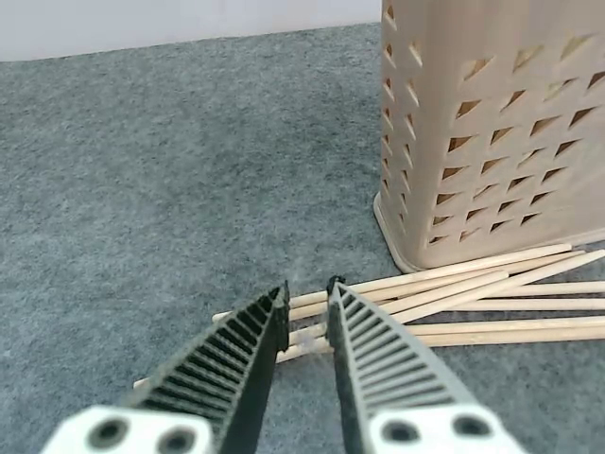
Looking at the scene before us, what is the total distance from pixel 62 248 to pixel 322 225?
166mm

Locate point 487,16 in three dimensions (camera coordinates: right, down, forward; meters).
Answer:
(0.053, -0.060, 0.123)

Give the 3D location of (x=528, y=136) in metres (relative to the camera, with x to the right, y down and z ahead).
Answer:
(0.087, -0.034, 0.164)

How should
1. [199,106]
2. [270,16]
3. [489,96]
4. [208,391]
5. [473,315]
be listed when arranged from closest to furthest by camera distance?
[208,391] → [489,96] → [473,315] → [199,106] → [270,16]

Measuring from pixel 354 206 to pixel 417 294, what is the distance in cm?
7.4

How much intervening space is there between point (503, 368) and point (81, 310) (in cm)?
22.3

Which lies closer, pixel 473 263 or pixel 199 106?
pixel 473 263

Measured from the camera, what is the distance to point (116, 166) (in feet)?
1.047

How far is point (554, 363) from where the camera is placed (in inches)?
7.72

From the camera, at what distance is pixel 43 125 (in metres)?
0.362

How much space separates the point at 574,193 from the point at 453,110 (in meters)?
0.095

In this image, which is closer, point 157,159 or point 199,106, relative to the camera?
point 157,159

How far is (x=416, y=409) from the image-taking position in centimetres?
8.1

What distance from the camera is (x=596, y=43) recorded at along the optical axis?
0.136 metres

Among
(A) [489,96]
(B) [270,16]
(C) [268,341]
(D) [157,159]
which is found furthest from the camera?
(B) [270,16]

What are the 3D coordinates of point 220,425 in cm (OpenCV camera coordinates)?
(-1.5, 3.8, 8.1)

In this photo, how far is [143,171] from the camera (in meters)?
0.313

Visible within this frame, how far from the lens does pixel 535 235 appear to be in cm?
22.2

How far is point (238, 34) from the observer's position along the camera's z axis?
42.7cm

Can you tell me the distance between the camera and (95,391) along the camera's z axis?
0.696 feet

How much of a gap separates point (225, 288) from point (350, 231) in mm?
81

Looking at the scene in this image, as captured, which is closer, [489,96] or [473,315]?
[489,96]

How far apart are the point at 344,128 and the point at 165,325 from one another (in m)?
0.189
